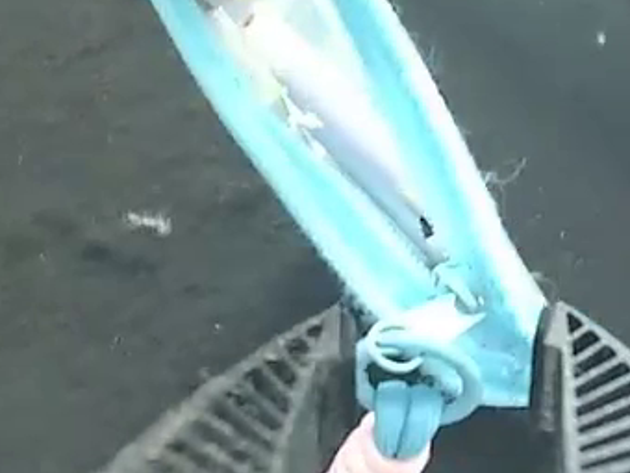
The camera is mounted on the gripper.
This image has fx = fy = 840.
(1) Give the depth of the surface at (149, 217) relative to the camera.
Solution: 31.9 centimetres.
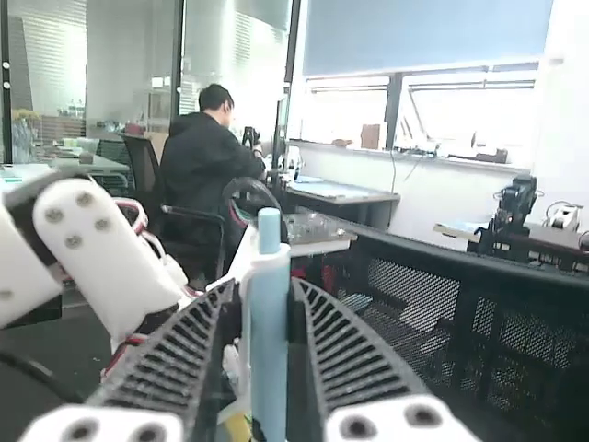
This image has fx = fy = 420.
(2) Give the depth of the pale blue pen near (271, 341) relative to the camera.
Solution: 12.5 centimetres.
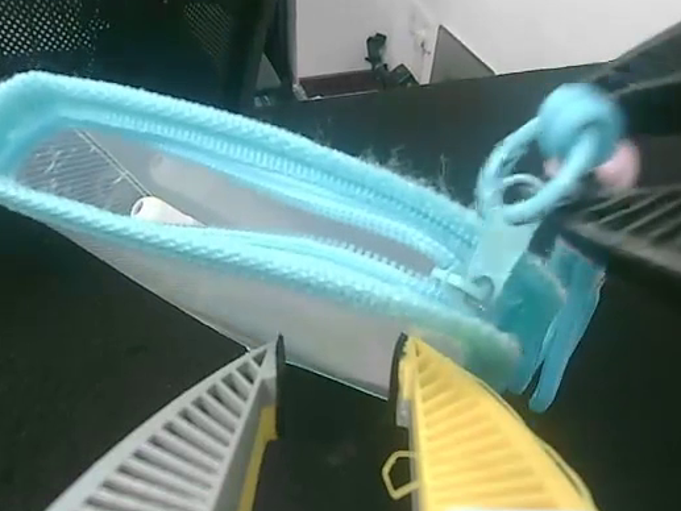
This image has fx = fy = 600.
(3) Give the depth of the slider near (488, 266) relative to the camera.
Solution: 13.2 centimetres.
